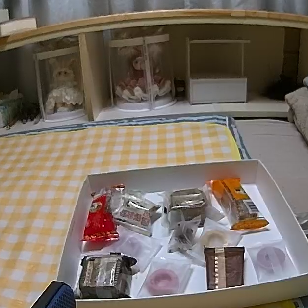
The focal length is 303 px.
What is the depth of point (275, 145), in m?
0.683
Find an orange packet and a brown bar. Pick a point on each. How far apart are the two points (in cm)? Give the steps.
Orange packet: pixel (239, 203), depth ~ 45.2 cm
Brown bar: pixel (225, 267), depth ~ 37.1 cm
Difference across the image ~ 8.3 cm
Depth difference = 45.2 - 37.1 = 8.1 cm
Straight-line distance = sqrt(difference across the image**2 + depth difference**2) = sqrt(8.3**2 + 8.1**2) = 11.6 cm
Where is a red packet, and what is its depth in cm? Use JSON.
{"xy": [100, 216], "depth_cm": 43.3}
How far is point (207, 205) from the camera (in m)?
0.452
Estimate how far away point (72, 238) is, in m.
0.389
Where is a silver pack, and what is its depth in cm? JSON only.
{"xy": [104, 277], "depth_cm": 33.6}
